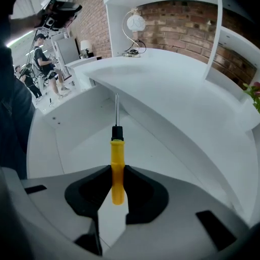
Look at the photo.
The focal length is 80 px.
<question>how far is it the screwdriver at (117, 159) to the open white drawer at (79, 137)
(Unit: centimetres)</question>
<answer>Looks like 19.9 cm.</answer>
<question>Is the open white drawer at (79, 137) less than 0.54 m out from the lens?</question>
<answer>Yep</answer>
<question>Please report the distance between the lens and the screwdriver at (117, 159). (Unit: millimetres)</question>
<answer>About 98 mm.</answer>
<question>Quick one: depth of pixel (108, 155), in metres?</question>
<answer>Somewhere near 0.196 m.</answer>
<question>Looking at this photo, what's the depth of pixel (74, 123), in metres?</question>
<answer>It's roughly 0.254 m from the lens.</answer>
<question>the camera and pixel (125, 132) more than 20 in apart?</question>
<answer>Nope</answer>
